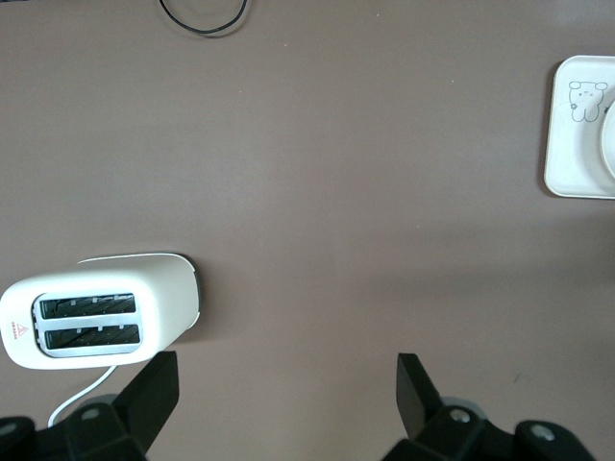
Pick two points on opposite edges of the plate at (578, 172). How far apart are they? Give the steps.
Actual size ~ 22.3 cm
Opposite edges: (579, 56), (579, 197)
Size in the image = 197 - 56 = 141 px
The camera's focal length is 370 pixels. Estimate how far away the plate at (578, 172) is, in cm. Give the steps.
Depth = focal length * actual size / size in the image = 370 * 22.3 / 141 = 58.5 cm
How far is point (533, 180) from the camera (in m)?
0.608
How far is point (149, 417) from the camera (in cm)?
12.5
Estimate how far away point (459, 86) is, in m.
0.600
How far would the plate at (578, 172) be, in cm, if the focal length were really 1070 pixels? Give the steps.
Depth = focal length * actual size / size in the image = 1070 * 22.3 / 141 = 169.2 cm
